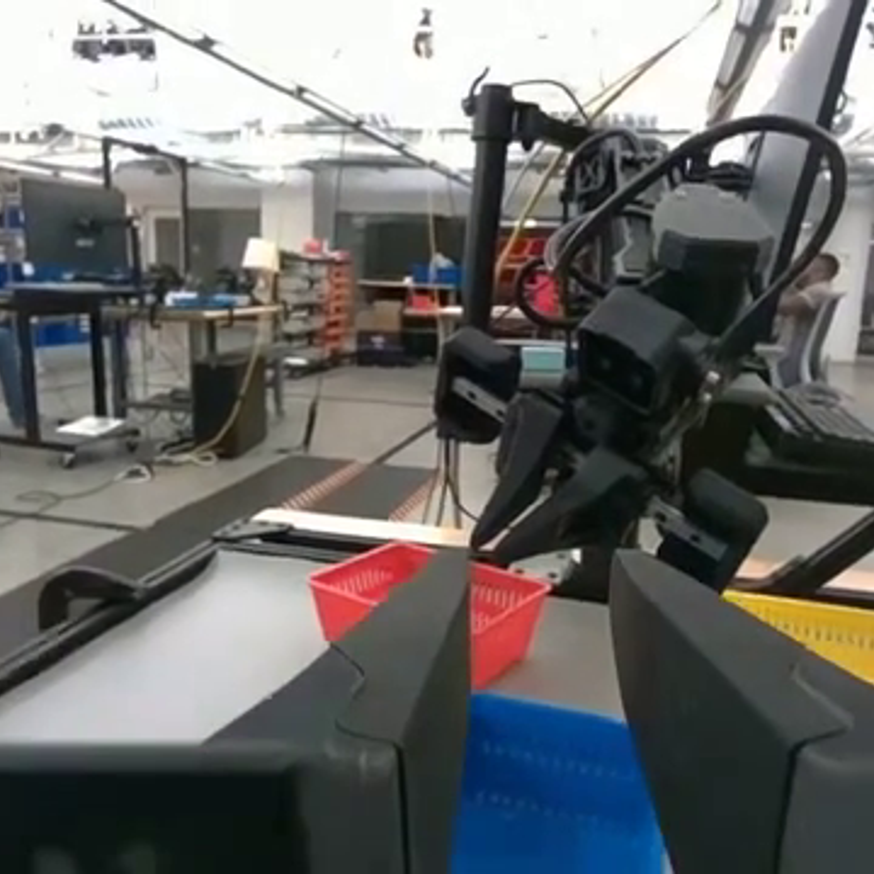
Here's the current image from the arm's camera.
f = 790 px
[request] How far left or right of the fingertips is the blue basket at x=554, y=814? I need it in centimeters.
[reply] 3.1 centimeters right
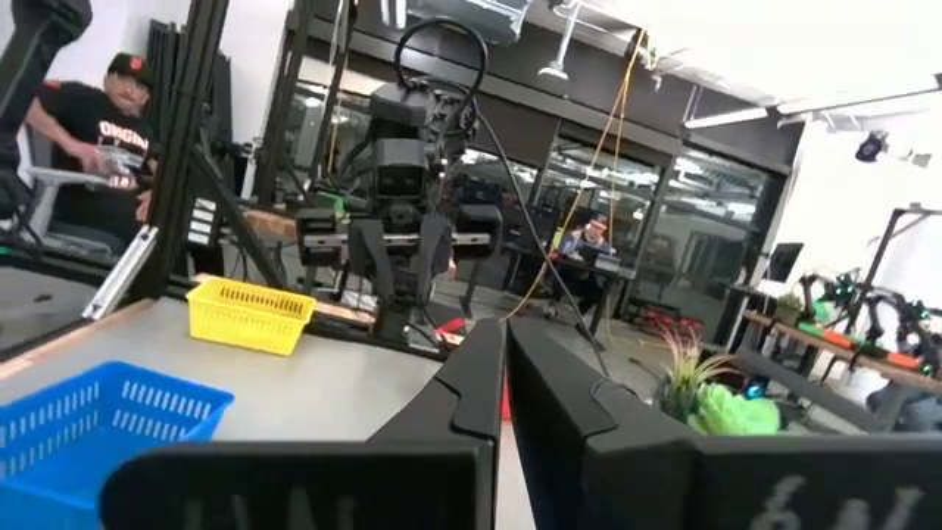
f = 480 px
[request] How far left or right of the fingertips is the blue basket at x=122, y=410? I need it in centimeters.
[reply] 29.6 centimeters left
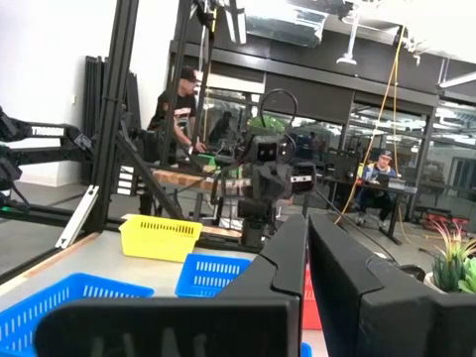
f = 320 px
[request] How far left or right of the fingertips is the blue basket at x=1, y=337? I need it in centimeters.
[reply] 28.1 centimeters left
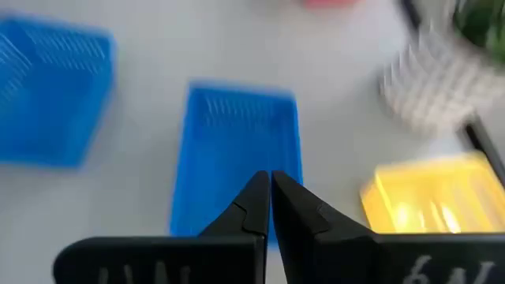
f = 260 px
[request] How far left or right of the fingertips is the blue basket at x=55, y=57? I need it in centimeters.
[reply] 23.2 centimeters left
